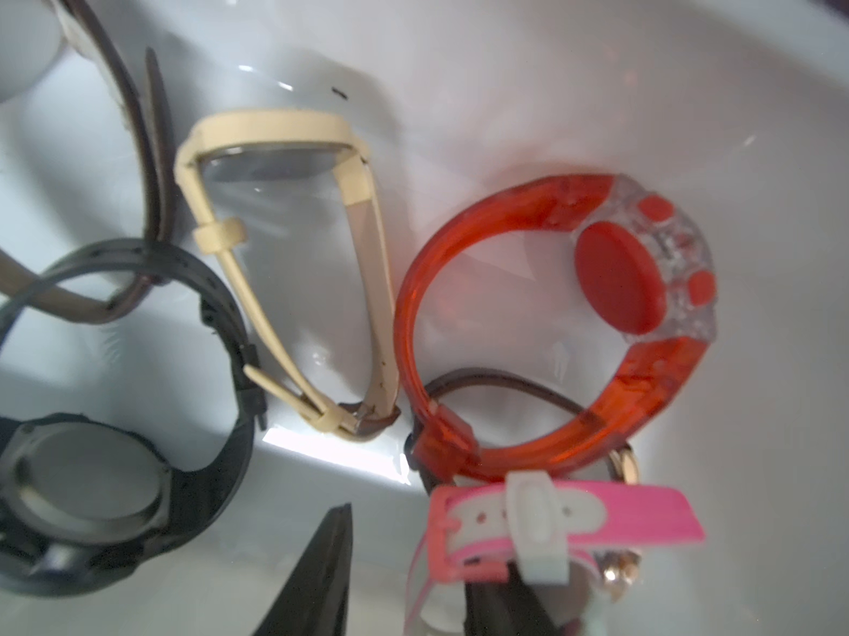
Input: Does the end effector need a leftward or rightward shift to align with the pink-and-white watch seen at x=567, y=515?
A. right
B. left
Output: A
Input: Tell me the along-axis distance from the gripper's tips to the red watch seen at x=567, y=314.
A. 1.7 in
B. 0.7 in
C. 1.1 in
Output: A
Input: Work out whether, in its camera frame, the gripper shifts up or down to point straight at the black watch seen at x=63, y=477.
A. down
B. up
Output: B
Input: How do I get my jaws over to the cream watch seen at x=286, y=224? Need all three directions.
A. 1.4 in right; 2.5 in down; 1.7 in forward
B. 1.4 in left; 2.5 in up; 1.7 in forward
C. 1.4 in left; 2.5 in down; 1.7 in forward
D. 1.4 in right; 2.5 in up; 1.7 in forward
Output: B
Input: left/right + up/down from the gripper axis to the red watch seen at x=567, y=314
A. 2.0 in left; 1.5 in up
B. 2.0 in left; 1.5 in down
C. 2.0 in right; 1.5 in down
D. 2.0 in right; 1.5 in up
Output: D
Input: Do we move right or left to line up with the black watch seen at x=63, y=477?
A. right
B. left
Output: B
